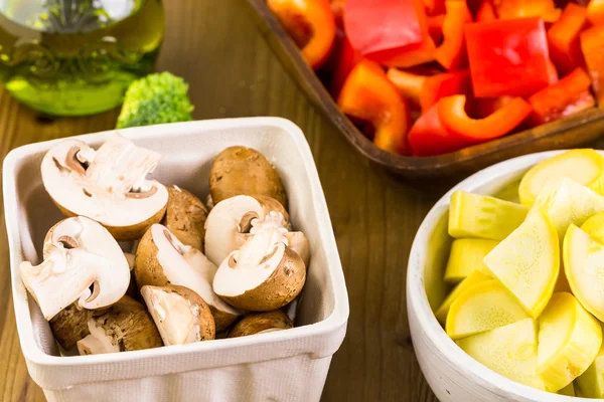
(1) What would a ruler say the sliced mushroom half at pixel (106, 184) is, lengthwise?
A. 93 millimeters B. 48 millimeters
Solution: B.
(2) How long is the red bell pepper piece at pixel (376, 106) in reality?
A. 20 millimeters B. 46 millimeters C. 31 millimeters
Solution: B.
(3) What's the distance to the red bell pepper piece at pixel (376, 106) from the camera position?
A. 1643 millimeters B. 985 millimeters C. 591 millimeters
Solution: C.
